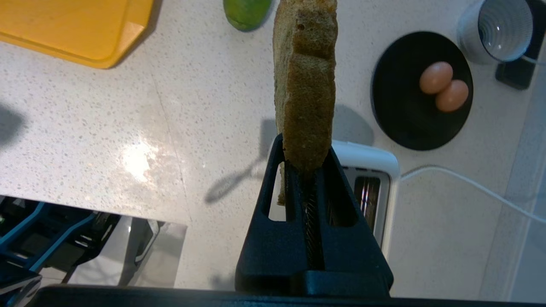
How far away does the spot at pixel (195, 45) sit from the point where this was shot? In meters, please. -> The depth is 0.397 meters.
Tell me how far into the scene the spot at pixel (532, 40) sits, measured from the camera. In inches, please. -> The depth is 20.8 inches.
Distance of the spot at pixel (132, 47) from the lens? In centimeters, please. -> 37.8 centimeters or so.
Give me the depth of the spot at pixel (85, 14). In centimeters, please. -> Somewhere near 36.2 centimeters.
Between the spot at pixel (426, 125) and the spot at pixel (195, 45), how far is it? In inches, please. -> I get 16.1 inches.
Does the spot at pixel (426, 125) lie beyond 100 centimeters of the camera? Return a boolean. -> False
